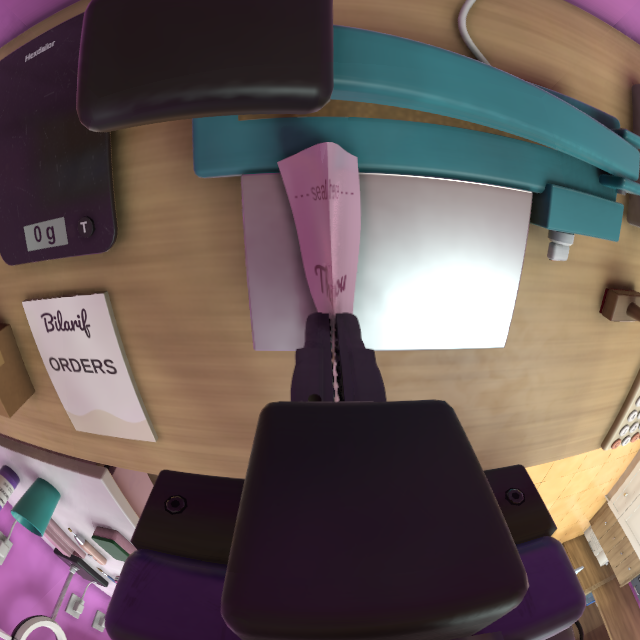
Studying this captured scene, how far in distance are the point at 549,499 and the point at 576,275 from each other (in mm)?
2369

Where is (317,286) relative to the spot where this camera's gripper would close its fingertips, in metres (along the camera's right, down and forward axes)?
(-0.007, -0.022, 0.007)

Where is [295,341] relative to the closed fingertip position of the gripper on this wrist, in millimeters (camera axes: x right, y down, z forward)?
(-22, 10, 42)

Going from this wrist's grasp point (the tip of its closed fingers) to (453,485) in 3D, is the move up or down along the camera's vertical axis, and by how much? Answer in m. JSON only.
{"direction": "down", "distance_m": 0.016}

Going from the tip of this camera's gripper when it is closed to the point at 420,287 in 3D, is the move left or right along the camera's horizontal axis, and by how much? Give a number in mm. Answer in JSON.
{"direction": "right", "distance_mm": 56}

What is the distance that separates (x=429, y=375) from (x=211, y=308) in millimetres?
202

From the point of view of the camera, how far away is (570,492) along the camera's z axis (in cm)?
166.4

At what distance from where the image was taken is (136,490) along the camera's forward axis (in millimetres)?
495

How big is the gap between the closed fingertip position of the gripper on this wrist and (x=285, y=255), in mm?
52

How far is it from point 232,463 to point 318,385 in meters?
0.294

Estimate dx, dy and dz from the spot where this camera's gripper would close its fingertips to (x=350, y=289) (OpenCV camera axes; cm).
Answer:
(1.1, -2.1, 1.2)

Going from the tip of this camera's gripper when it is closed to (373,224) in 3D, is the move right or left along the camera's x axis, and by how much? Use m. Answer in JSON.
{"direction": "right", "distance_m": 0.024}

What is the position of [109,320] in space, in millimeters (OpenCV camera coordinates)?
(-193, 0, 258)

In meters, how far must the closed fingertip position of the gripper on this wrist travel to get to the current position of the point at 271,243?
0.061

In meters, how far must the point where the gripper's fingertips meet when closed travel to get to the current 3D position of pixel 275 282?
0.049

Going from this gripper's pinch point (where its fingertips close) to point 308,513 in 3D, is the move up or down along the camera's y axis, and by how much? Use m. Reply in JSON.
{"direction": "down", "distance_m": 0.017}

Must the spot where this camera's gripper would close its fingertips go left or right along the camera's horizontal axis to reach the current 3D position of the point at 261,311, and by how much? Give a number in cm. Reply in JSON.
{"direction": "left", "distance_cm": 4.2}

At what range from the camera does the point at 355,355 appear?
0.409 ft

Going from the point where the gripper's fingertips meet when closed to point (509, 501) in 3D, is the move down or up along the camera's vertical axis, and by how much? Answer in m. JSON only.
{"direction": "down", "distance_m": 0.032}

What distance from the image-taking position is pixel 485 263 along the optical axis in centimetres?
18.7
